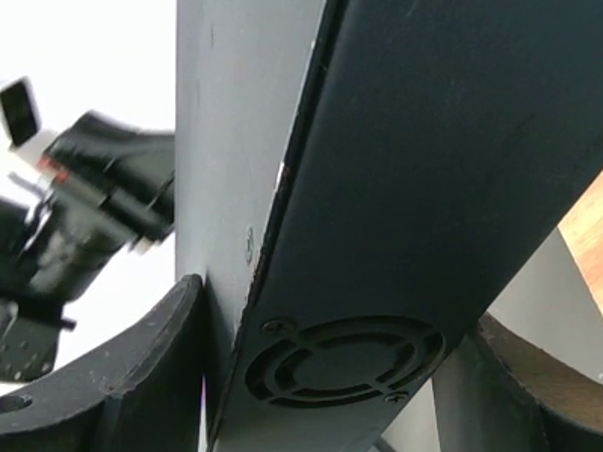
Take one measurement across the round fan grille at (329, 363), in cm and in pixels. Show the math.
Physical size ≈ 3.7 cm
Opposite edges: (247, 374), (442, 350)
Size in pixels = √((442 - 247)² + (374 - 350)²) = 196 px
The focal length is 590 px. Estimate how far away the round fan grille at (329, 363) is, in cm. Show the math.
Distance from the camera = focal length · physical size / size in pixels = 590 · 3.7 / 196 = 11.1 cm
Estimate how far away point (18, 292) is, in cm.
46.0
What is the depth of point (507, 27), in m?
0.059
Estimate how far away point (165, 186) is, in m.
0.424
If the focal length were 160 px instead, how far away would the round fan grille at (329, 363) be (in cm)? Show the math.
Distance from the camera = focal length · physical size / size in pixels = 160 · 3.7 / 196 = 3.0 cm
